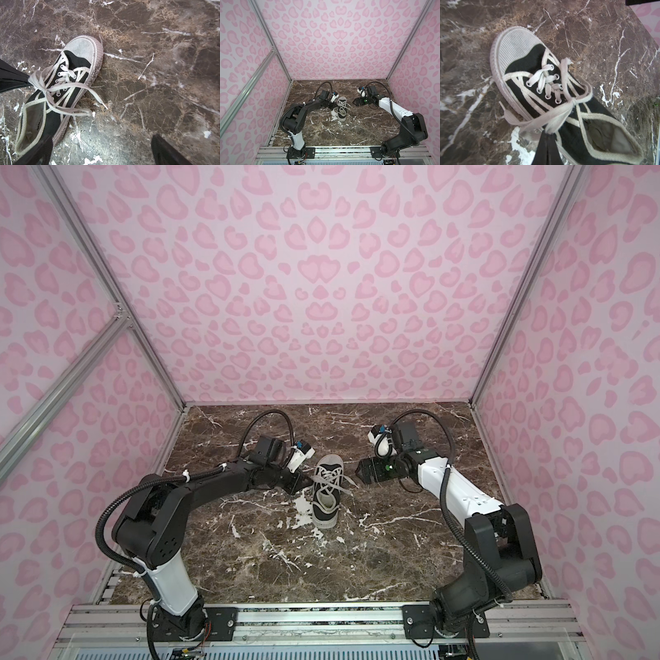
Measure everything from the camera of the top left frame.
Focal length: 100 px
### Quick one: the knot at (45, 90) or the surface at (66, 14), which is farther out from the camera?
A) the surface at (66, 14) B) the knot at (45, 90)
A

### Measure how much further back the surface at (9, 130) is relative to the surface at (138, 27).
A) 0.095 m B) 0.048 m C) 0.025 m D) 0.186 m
B

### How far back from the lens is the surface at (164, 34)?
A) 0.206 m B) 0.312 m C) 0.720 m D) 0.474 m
A

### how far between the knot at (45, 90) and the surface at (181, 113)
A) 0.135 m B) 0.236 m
B

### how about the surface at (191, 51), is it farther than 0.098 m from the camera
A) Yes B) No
A

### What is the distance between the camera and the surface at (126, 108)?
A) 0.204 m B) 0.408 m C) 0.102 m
A

